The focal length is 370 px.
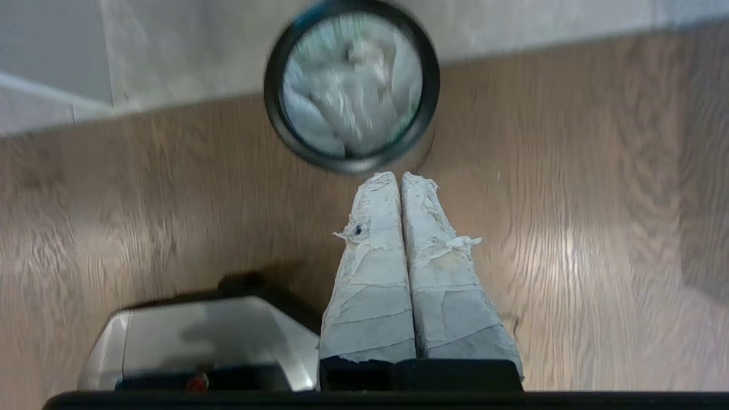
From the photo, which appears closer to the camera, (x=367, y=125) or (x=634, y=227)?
(x=367, y=125)

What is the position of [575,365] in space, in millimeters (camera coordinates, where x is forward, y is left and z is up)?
(754, -438, -327)

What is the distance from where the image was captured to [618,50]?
0.696m

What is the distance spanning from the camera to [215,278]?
80.7 cm

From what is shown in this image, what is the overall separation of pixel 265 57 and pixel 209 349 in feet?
1.893

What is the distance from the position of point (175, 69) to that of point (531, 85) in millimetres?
750

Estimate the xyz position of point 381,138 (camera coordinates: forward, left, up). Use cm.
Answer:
(45.4, -2.0, 8.6)

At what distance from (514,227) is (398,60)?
0.438 m

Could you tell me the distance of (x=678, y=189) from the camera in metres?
0.710

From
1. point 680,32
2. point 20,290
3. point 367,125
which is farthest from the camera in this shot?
point 20,290

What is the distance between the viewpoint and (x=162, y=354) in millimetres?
575

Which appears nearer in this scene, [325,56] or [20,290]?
[325,56]

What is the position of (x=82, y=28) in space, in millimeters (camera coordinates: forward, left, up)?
(757, 588, 375)

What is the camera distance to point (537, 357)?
2.487 ft

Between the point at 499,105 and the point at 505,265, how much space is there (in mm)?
321

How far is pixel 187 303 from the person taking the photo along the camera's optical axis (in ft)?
1.834

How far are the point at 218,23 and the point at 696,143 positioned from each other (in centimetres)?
99.8

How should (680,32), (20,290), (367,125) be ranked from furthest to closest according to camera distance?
(20,290), (680,32), (367,125)

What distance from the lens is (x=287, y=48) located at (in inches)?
17.31

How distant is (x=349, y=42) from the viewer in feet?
1.618

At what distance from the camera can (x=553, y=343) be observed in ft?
2.474

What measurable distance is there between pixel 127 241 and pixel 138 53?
42.2cm
